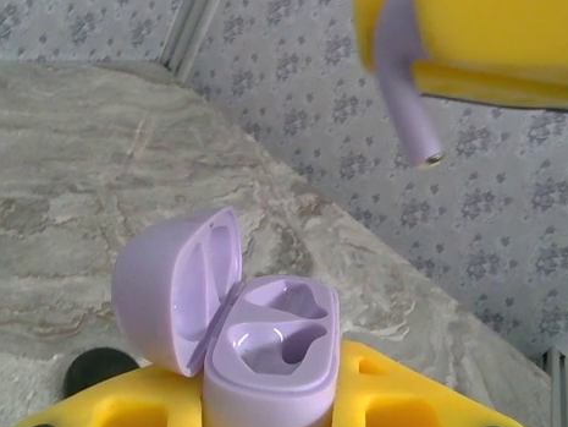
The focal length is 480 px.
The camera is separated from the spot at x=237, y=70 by 31.1 inches.
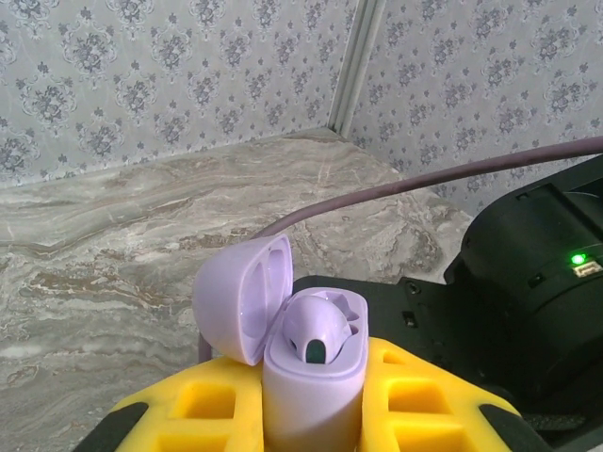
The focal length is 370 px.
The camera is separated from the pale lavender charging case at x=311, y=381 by 2.5 inches.
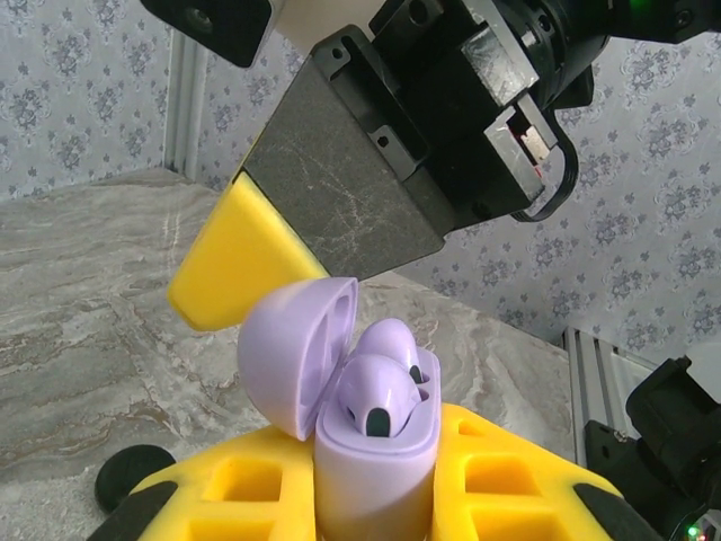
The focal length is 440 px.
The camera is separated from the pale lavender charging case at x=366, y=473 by 2.5 inches.
